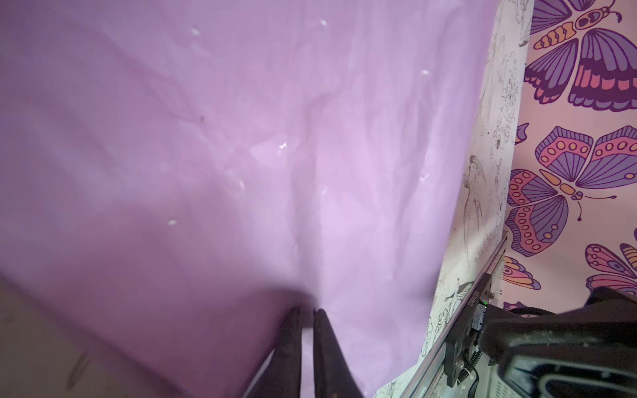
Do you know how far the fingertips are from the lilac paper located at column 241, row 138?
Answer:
75 millimetres.
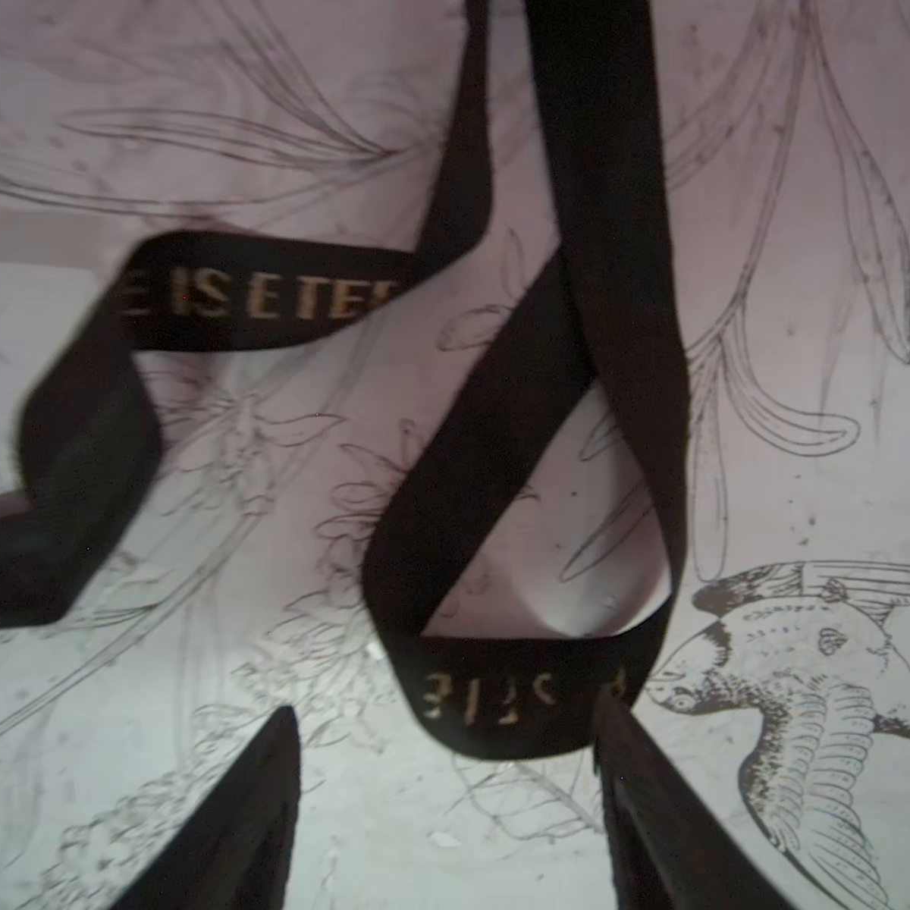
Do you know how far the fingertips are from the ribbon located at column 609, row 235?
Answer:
106 millimetres.
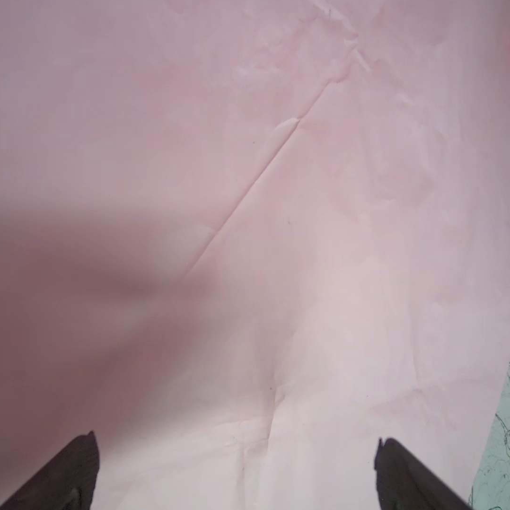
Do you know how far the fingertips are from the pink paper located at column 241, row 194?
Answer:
114 millimetres.
